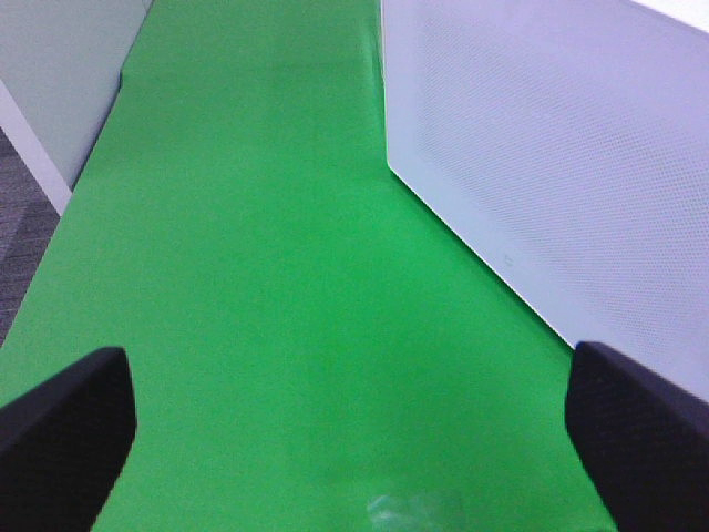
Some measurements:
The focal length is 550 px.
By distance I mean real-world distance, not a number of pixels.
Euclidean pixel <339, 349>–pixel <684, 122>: 27.8 centimetres
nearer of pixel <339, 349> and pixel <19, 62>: pixel <339, 349>
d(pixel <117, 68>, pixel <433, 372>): 66.8 centimetres
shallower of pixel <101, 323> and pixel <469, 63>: pixel <469, 63>
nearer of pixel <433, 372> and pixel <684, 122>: pixel <684, 122>
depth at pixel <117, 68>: 80.7 centimetres
